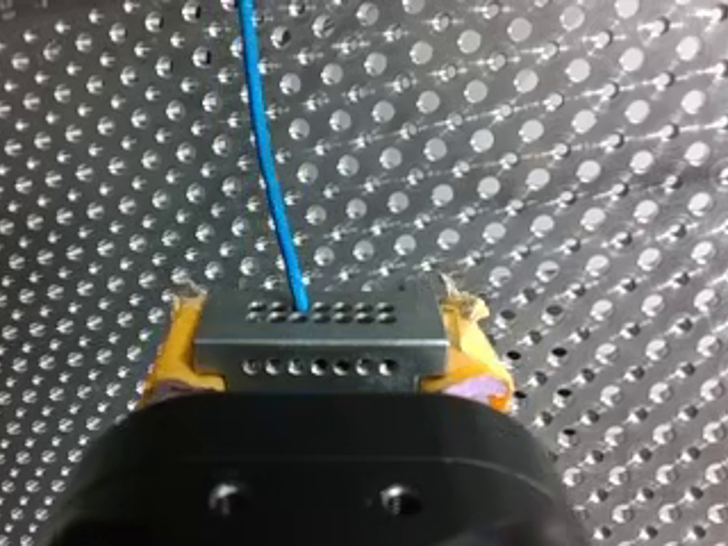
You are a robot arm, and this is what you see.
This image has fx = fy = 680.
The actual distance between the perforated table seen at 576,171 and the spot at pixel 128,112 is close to two hundred eleven millimetres.
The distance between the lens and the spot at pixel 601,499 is three hundred twenty-two millimetres.
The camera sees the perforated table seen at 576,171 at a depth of two hundred eighty-nine millimetres.
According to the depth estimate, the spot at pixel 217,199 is three hundred thirty-three millimetres from the camera.
